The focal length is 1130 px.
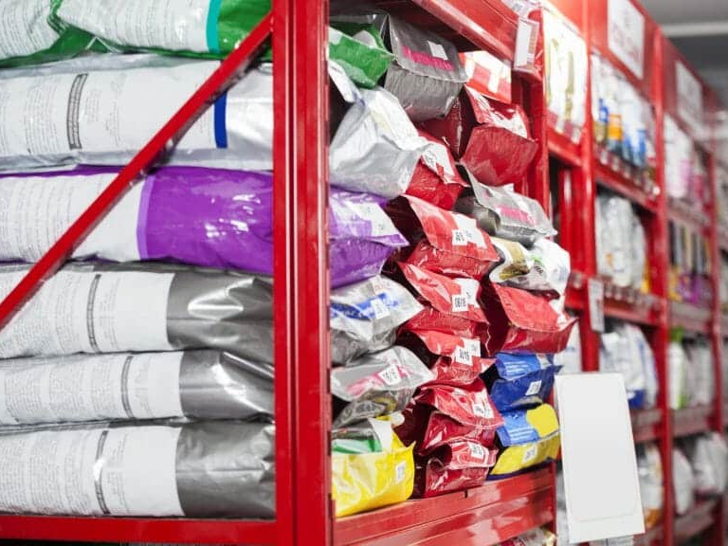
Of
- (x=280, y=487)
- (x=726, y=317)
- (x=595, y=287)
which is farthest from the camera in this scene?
(x=726, y=317)

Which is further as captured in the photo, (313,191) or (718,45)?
(718,45)

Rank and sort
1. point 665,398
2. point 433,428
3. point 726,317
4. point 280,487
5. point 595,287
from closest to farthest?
point 280,487, point 433,428, point 595,287, point 665,398, point 726,317

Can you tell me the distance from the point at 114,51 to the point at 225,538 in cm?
104

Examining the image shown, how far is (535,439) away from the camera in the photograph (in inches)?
126

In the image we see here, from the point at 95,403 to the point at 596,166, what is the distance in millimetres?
2867

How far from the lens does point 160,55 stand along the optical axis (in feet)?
7.71

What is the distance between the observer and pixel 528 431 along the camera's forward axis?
3.18m

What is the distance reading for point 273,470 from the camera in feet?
6.99

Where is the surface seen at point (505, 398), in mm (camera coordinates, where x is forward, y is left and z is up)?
(3147, -395, -350)

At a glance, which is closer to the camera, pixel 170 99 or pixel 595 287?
pixel 170 99

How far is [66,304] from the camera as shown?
227 cm

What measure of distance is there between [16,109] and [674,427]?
13.7 ft

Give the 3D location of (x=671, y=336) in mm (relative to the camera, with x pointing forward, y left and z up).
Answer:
(6089, -1660, -340)

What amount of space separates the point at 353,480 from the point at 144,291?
1.85ft

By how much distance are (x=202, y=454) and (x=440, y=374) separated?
29.1 inches

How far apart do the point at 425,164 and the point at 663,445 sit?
3.17 meters

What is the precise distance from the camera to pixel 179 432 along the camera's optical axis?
2.18m

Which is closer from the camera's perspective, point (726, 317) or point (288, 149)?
point (288, 149)

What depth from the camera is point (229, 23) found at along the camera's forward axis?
87.8 inches

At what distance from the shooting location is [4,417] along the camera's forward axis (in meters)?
2.35

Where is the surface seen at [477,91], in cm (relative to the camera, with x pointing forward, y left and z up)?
(326, -33, 52)

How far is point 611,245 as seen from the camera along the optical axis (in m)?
4.88
